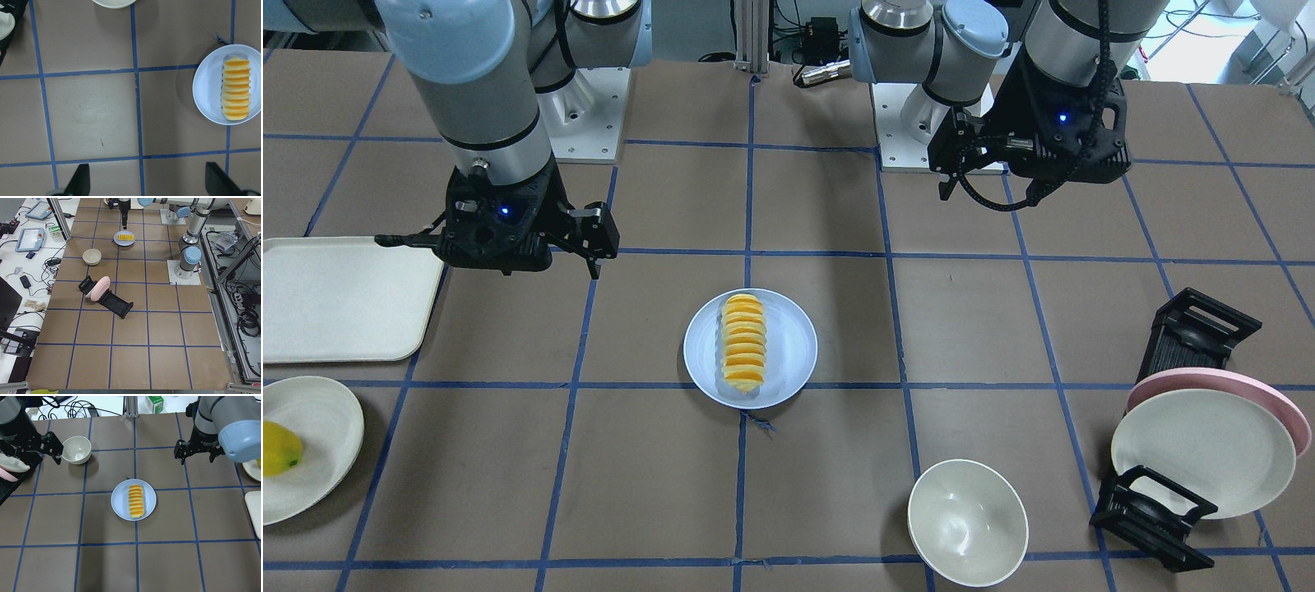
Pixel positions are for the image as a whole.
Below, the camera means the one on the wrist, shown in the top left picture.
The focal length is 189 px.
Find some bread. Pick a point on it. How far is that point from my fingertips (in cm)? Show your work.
Where the fingertips would meet: at (146, 166), depth ≈ 16.0 cm
Bread: at (235, 90), depth ≈ 44.6 cm
Forward = object depth − fingertip depth = 44.6 − 16.0 = 28.6 cm
Right of the fingertips ≈ 23.4 cm
Down from the fingertips ≈ -7.6 cm
Straight-line distance = √(forward² + right² + down²) = √(28.6² + 23.4² + (-7.6)²) = 37.7 cm
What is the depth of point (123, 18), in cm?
45.7
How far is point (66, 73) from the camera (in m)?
0.478
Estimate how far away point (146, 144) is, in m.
0.515
